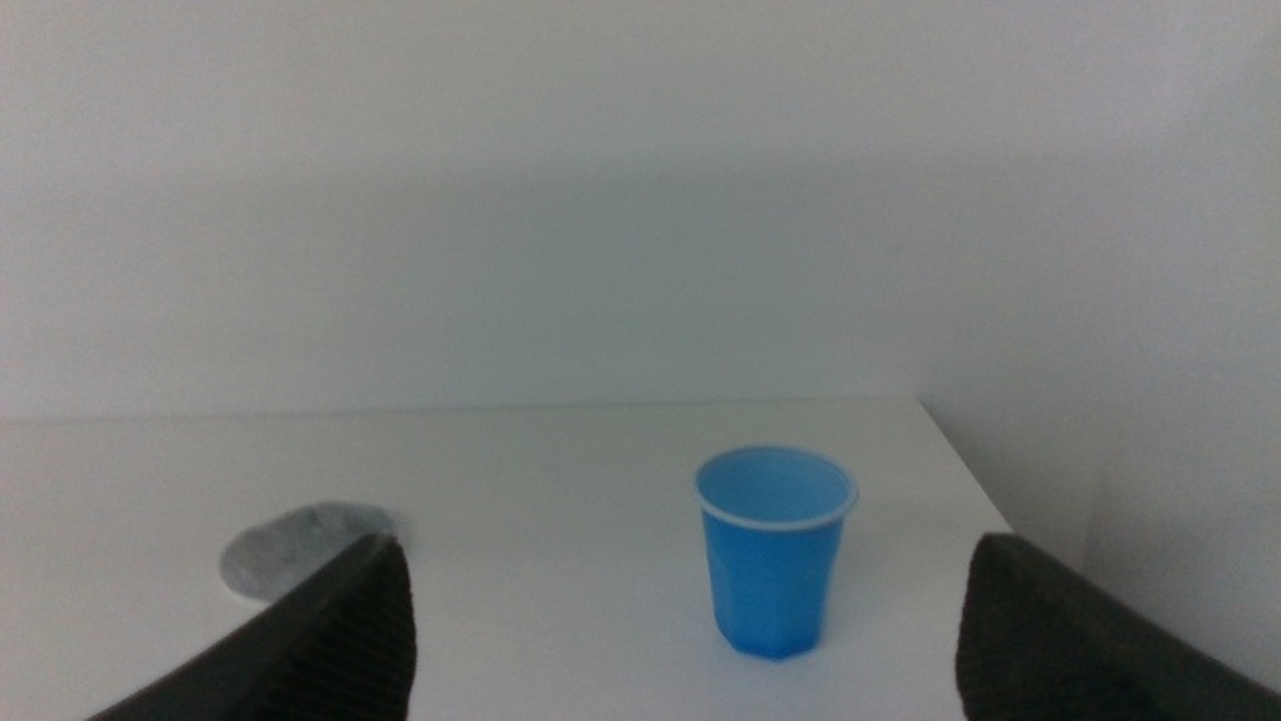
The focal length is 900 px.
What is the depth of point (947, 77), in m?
0.574
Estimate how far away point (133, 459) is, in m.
0.606
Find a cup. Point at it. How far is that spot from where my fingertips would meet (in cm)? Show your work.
Where the fingertips would meet: pixel (683, 609), depth ≈ 11.9 cm
Cup: pixel (775, 491), depth ≈ 41.8 cm
Ahead = object depth − fingertip depth = 41.8 − 11.9 = 29.9 cm
Right of the fingertips ≈ 6.1 cm
Down from the fingertips ≈ 2.6 cm
Total distance = √(ahead² + right² + down²) = √(29.9² + 6.1² + 2.6²) = 30.6 cm
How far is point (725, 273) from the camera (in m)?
0.621
